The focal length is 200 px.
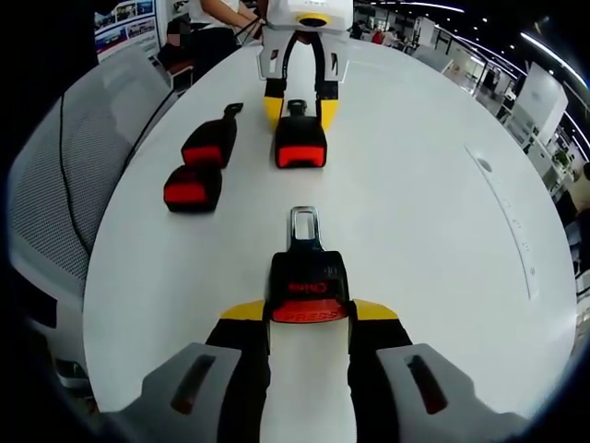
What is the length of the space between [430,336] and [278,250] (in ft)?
0.49

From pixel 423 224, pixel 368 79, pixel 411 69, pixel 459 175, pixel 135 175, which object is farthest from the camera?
pixel 411 69

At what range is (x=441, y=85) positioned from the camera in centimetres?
49.3

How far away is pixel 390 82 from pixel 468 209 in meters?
0.39

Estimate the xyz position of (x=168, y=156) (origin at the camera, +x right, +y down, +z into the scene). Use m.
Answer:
(-0.180, -0.086, 0.211)

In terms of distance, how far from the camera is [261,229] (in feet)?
0.53

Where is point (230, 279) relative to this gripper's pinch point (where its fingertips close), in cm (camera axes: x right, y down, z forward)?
(-5.8, -1.7, 1.2)

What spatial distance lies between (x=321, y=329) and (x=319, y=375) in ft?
0.12

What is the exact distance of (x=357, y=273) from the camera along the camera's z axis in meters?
0.14

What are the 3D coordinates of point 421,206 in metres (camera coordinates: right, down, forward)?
(0.129, -0.015, 0.182)

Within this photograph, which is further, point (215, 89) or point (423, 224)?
point (215, 89)

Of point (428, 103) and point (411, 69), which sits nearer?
point (428, 103)

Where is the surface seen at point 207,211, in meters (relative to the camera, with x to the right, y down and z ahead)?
(-0.086, -0.008, 0.167)

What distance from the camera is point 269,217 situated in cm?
16.7

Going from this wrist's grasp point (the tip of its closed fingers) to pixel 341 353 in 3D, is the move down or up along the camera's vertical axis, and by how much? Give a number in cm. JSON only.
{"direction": "down", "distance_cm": 3.2}

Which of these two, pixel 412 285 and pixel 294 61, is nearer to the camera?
pixel 412 285

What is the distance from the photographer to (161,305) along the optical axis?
0.12m

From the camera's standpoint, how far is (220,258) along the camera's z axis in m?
0.15

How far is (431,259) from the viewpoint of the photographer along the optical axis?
0.15 metres

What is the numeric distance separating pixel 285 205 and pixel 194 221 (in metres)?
0.09

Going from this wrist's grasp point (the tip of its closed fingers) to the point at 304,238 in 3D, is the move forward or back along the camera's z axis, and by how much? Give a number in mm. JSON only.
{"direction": "forward", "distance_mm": 27}

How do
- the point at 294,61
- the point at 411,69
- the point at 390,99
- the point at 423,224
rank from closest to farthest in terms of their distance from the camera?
1. the point at 423,224
2. the point at 390,99
3. the point at 294,61
4. the point at 411,69

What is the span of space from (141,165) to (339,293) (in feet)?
0.97

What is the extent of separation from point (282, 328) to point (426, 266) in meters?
0.13

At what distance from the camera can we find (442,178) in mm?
209

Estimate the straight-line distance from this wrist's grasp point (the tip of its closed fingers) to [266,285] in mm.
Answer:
34

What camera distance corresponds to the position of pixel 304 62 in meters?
0.44
